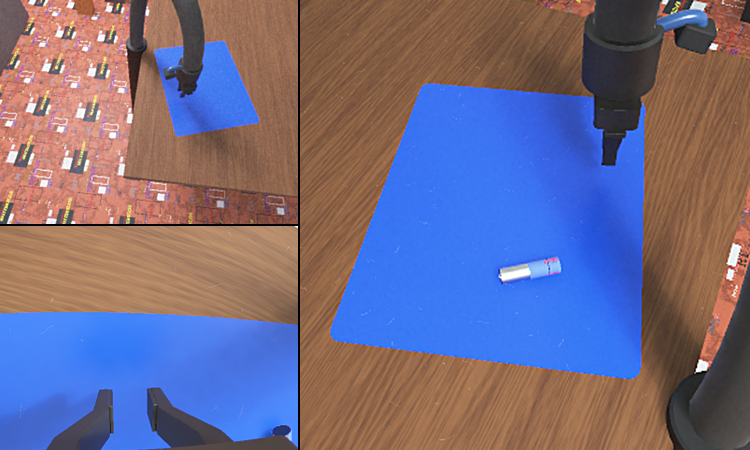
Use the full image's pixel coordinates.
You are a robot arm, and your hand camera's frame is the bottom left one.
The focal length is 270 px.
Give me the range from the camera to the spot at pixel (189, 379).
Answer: around 20.1 cm
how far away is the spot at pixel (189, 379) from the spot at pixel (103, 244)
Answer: around 11.5 cm
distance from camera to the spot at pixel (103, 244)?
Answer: around 17.7 cm
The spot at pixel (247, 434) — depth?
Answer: around 21.9 cm
